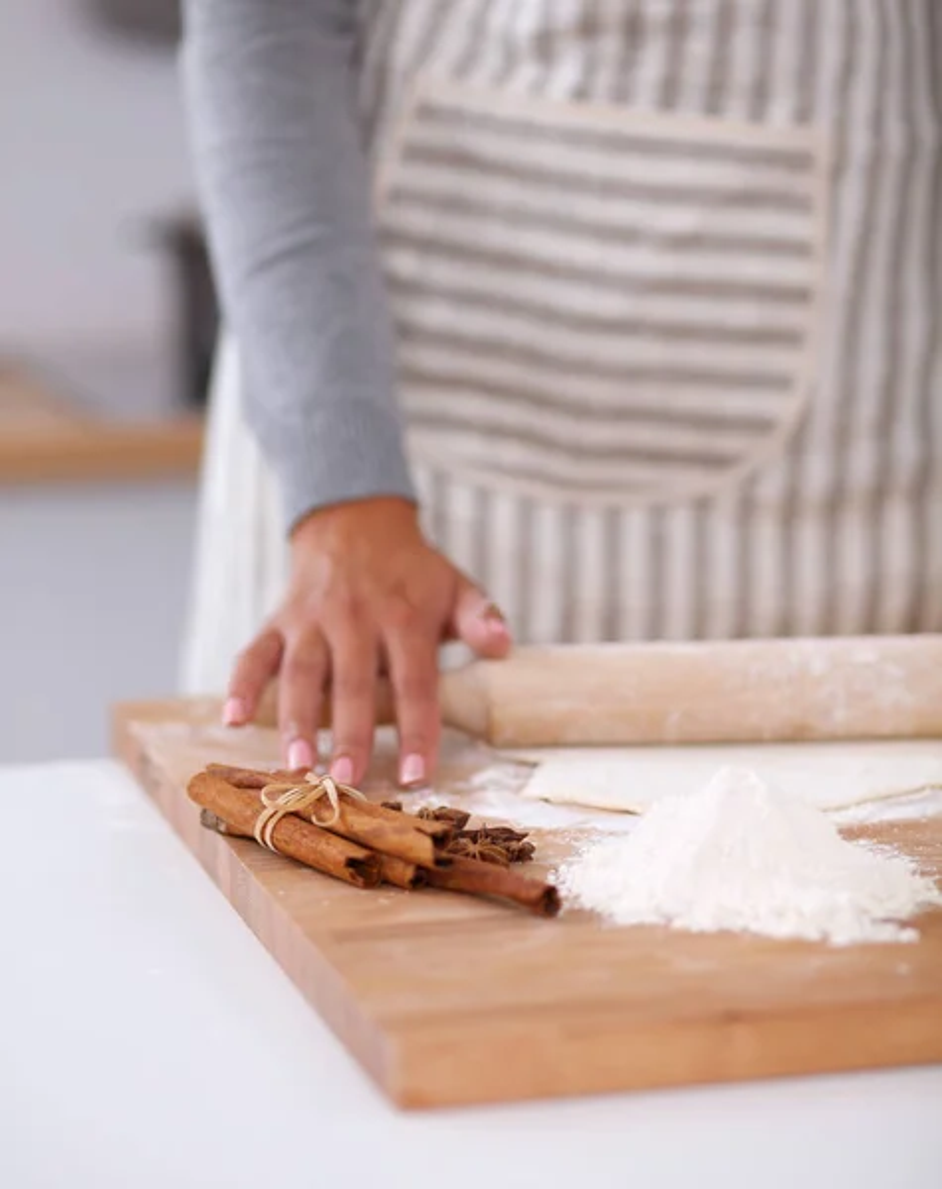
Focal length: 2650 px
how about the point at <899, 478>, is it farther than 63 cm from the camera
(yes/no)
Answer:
Yes
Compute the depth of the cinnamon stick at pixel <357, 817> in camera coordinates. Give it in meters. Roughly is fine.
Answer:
0.88 m
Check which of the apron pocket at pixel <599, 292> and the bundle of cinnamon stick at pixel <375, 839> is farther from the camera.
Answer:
The apron pocket
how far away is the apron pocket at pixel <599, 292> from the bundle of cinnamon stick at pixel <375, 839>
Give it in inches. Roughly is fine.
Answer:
18 in
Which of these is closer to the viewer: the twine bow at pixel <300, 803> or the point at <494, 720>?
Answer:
The twine bow at pixel <300, 803>
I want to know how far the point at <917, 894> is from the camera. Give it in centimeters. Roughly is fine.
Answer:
84 cm
